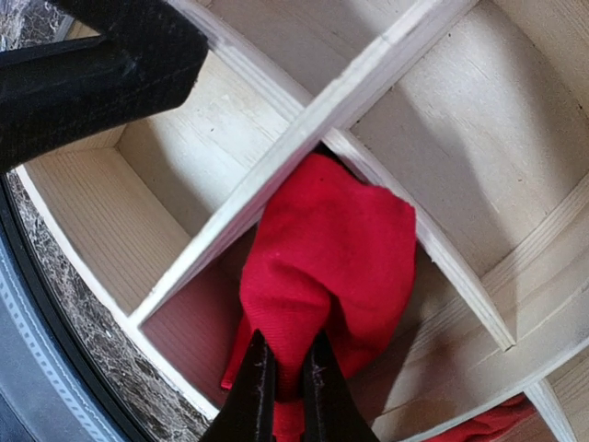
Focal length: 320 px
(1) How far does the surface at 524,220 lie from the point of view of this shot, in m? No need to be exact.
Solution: 0.09
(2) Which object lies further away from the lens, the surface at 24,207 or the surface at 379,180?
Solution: surface at 24,207
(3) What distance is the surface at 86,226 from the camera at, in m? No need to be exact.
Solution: 0.09
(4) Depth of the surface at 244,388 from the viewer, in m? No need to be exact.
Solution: 0.05
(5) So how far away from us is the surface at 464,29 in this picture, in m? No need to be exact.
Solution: 0.08
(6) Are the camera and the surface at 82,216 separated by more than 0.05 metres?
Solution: yes
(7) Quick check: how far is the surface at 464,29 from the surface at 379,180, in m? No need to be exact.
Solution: 0.07
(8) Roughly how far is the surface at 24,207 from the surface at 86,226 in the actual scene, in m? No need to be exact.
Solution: 0.15
